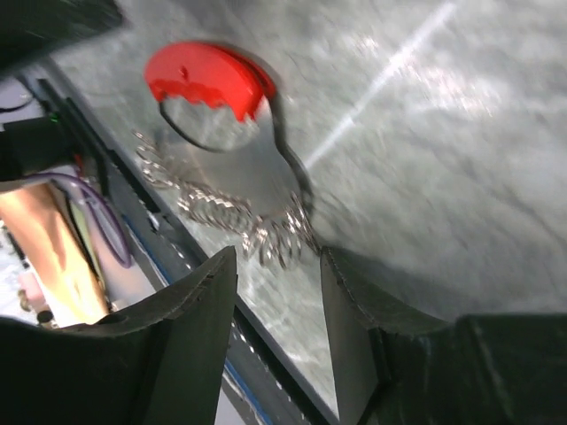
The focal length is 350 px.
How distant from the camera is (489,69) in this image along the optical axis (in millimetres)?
82

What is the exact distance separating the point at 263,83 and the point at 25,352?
0.12 meters

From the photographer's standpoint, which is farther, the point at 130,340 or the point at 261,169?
the point at 261,169

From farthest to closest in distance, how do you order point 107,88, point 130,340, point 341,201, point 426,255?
point 107,88 > point 341,201 > point 426,255 > point 130,340

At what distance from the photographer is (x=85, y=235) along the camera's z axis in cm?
65.6

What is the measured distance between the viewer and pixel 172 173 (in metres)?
0.24

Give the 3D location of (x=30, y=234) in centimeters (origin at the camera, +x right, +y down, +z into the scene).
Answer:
(-60.4, 5.5, 80.2)

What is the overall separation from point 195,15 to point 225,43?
0.03m

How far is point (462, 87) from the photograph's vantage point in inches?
3.47

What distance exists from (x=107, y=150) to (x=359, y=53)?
0.34 metres

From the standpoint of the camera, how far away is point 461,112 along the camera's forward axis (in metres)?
0.09

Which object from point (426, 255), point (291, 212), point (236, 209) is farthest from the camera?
point (236, 209)

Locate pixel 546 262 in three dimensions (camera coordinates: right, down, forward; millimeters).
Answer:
(65, 13, 88)

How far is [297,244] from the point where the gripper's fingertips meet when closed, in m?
0.02

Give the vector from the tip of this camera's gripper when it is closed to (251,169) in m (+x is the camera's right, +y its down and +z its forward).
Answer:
(-0.014, -0.038, 0.021)

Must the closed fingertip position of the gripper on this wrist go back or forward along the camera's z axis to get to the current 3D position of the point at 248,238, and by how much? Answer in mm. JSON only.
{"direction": "forward", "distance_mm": 48}

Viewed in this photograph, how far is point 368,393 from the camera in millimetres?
63

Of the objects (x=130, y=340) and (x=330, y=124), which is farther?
(x=330, y=124)

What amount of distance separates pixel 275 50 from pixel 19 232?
0.97m

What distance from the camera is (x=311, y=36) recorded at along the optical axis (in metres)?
0.12

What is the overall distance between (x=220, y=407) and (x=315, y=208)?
31.0 cm

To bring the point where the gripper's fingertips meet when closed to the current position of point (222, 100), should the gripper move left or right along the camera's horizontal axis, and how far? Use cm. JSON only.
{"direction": "left", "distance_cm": 2.4}

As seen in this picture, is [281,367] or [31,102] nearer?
[281,367]

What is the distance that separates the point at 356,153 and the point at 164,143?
164 mm

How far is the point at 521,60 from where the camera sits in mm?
77

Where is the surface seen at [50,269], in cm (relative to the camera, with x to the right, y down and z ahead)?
(-55.8, 13.7, 80.1)

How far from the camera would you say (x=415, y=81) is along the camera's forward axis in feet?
0.32
